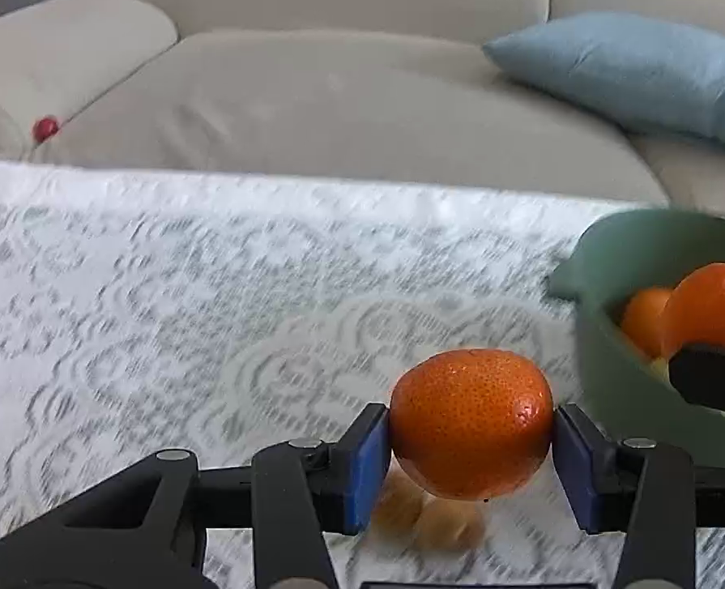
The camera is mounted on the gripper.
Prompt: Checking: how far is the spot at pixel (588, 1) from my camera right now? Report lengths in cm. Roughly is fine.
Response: 107 centimeters

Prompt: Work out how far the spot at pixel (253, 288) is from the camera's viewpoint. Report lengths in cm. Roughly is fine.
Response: 38 centimeters

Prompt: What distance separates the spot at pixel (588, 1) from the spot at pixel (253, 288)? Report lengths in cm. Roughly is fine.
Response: 105 centimeters

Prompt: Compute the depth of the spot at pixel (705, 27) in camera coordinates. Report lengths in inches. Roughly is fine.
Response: 42 inches

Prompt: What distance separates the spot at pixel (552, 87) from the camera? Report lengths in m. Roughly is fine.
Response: 0.72 meters

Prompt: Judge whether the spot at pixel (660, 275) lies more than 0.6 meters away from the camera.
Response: Nope

